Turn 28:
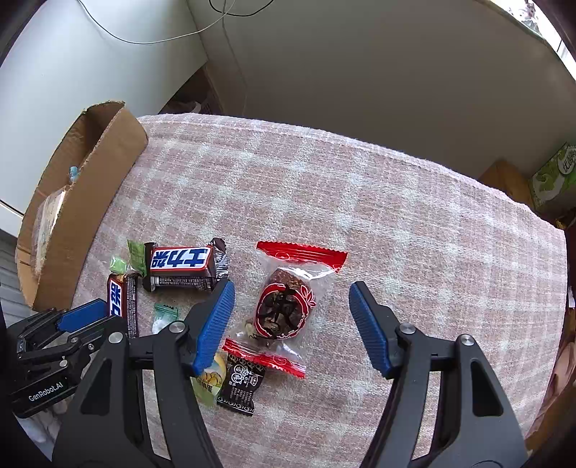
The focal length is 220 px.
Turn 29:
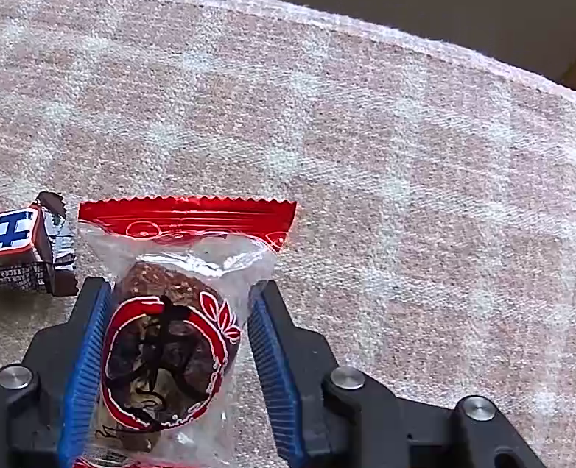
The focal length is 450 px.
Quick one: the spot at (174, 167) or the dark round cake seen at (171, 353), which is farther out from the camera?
The spot at (174, 167) is farther.

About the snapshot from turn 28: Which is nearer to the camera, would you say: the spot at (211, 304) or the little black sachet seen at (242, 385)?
The spot at (211, 304), it seems.

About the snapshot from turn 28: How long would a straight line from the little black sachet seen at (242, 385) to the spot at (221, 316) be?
Around 7.0 cm, point to point.

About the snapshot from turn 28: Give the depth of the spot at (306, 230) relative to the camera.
16.3 cm from the camera.

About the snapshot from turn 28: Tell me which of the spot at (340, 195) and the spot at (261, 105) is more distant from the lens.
Looks like the spot at (261, 105).

